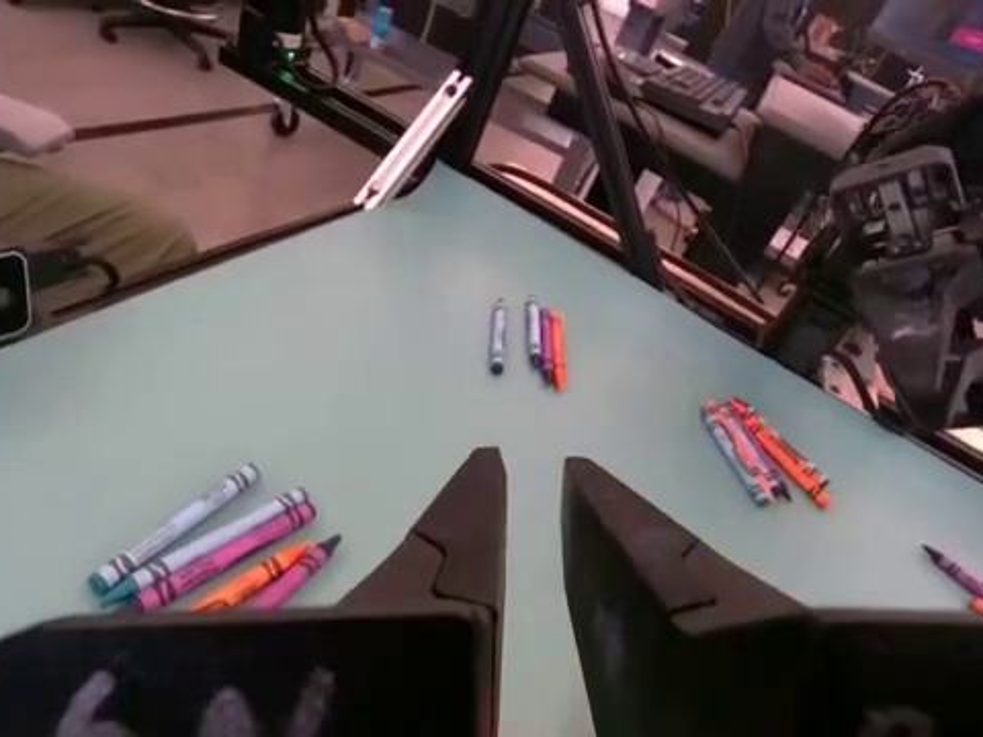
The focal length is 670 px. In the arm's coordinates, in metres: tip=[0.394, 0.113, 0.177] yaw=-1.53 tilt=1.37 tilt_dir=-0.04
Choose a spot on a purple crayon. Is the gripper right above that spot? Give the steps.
Purple crayon: at (308, 570)
Going straight down, the gripper lands: below the picture
Offset right in the picture ≈ -0.025 m
Offset up in the picture ≈ 0.104 m
Picture right, in the arm's axes = (cos(yaw), sin(yaw)) = (cos(-1.53), sin(-1.53)) = (0.041, -0.999)
Picture up, in the arm's axes = (-sin(yaw), cos(yaw)) = (0.999, 0.041)
Move = offset right × picture right + offset up × picture up = -0.025 × (0.041, -0.999) + 0.104 × (0.999, 0.041) = (0.103, 0.029) m
Target = tip + move = (0.394, 0.113) + (0.103, 0.029) = (0.497, 0.142) m
Distance to move = √(0.103² + 0.029²) = 0.107 m
Lined up (within 0.02 m)? 0.107 ≥ 0.02, so no
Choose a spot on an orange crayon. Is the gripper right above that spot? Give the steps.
Orange crayon: at (257, 576)
Going straight down, the gripper lands: below the picture
Offset right in the picture ≈ -0.044 m
Offset up in the picture ≈ 0.094 m
Picture right, in the arm's axes = (cos(yaw), sin(yaw)) = (cos(-1.53), sin(-1.53)) = (0.041, -0.999)
Picture up, in the arm's axes = (-sin(yaw), cos(yaw)) = (0.999, 0.041)
Move = offset right × picture right + offset up × picture up = -0.044 × (0.041, -0.999) + 0.094 × (0.999, 0.041) = (0.092, 0.048) m
Target = tip + move = (0.394, 0.113) + (0.092, 0.048) = (0.486, 0.161) m
Distance to move = √(0.092² + 0.048²) = 0.104 m
Lined up (within 0.02 m)? 0.104 ≥ 0.02, so no
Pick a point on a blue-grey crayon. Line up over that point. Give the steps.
Blue-grey crayon: at (498, 308)
Going straight down, the gripper lands: below the picture
Offset right in the picture ≈ 0.059 m
Offset up in the picture ≈ 0.358 m
Picture right, in the arm's axes = (cos(yaw), sin(yaw)) = (cos(-1.53), sin(-1.53)) = (0.041, -0.999)
Picture up, in the arm's axes = (-sin(yaw), cos(yaw)) = (0.999, 0.041)
Move = offset right × picture right + offset up × picture up = 0.059 × (0.041, -0.999) + 0.358 × (0.999, 0.041) = (0.360, -0.044) m
Target = tip + move = (0.394, 0.113) + (0.360, -0.044) = (0.754, 0.069) m
Distance to move = √(0.360² + (-0.044)²) = 0.363 m
Already lined up (within 0.02 m)? 0.363 ≥ 0.02, so no
